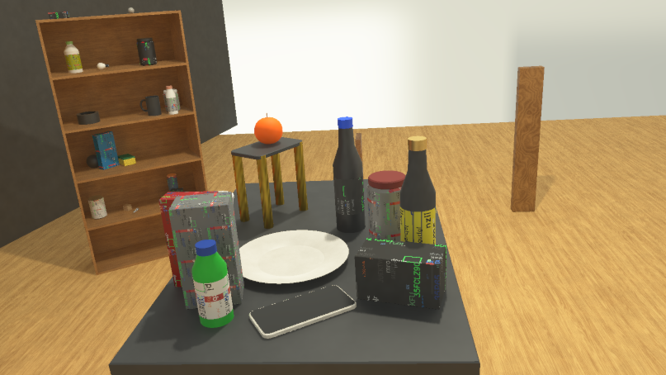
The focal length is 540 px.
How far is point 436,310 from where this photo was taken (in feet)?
2.647

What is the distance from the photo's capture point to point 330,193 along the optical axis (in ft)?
4.330

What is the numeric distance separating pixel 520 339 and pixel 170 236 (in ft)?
5.275

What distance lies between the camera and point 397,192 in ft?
3.184

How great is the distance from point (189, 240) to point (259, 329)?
0.172 meters

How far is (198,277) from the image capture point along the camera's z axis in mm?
777

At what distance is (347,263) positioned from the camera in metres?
0.970

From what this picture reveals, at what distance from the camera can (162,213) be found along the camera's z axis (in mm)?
880

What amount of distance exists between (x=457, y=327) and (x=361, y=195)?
38.3cm

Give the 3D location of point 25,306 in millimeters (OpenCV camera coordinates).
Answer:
(-1446, 562, 2523)

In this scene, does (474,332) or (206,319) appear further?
(474,332)

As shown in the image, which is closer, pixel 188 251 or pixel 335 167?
pixel 188 251

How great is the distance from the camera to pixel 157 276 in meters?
2.729

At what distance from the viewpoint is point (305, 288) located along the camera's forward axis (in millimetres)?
893

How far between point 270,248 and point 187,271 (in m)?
0.227

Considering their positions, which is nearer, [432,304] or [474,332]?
[432,304]

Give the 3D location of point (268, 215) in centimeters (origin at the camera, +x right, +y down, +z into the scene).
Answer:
(-13.6, 5.8, 112.9)

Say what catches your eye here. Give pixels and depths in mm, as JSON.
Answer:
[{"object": "phone", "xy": [301, 311], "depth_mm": 813}, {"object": "box", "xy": [401, 272], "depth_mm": 809}, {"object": "jar", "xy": [384, 205], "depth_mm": 977}]
